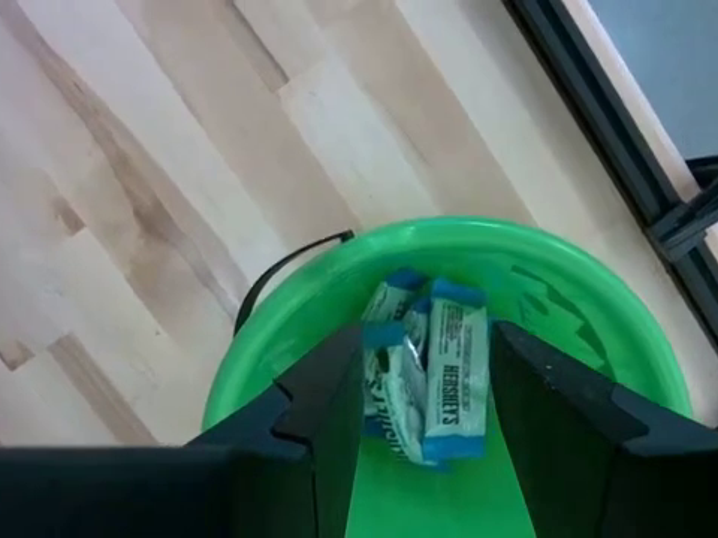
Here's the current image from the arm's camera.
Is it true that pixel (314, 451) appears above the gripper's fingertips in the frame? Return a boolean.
False
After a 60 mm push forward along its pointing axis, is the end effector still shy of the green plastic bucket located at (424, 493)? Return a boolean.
True
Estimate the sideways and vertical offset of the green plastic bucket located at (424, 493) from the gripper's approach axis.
Right: 5 mm, then down: 144 mm
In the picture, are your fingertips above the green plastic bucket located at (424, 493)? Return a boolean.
True
